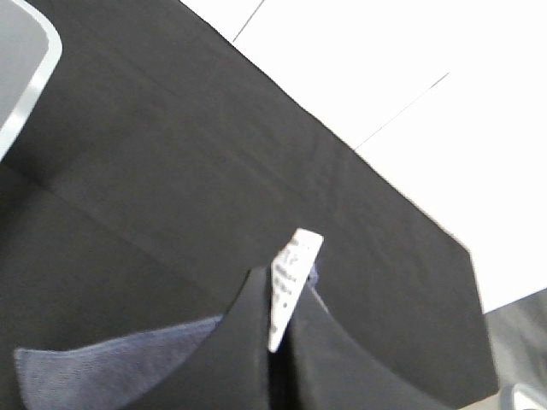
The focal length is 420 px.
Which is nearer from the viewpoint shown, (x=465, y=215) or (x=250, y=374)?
(x=250, y=374)

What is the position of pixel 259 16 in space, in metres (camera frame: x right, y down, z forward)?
(-0.027, -0.370, 0.925)

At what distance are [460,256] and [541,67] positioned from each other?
48.8 centimetres

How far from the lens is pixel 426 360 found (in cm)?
75.2

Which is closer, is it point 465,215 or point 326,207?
point 326,207

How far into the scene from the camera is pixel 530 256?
1.176 meters

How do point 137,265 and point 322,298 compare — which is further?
point 322,298

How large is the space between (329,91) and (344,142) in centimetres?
13.5

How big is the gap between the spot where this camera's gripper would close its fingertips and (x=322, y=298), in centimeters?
57.4

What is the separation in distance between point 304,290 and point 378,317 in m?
0.688

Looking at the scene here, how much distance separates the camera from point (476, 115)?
963mm

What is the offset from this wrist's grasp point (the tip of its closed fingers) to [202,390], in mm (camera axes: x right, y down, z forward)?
(-10, -1, -58)

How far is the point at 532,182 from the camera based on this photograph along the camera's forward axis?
1040 millimetres

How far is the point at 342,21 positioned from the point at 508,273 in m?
0.867

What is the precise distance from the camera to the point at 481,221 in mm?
1134

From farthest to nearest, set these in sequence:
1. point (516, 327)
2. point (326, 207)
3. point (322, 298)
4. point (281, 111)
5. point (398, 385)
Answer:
1. point (516, 327)
2. point (281, 111)
3. point (326, 207)
4. point (322, 298)
5. point (398, 385)

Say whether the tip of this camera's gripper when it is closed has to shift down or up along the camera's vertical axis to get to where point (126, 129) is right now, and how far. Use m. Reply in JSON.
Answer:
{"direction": "up", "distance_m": 0.113}

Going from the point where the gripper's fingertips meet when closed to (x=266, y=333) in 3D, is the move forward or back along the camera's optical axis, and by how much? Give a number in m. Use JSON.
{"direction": "back", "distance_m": 0.029}

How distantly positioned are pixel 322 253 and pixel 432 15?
529mm

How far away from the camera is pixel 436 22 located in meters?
0.861

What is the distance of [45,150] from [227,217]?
256 millimetres

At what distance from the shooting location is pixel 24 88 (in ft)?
1.045

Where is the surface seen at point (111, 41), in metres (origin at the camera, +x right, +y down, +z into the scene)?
(-0.263, -0.238, 0.698)

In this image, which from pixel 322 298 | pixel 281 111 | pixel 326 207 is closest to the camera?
pixel 322 298

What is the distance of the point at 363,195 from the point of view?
95.4 cm

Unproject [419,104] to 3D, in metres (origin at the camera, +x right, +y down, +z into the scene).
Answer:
(0.338, -0.188, 0.973)

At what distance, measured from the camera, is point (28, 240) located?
0.435 metres
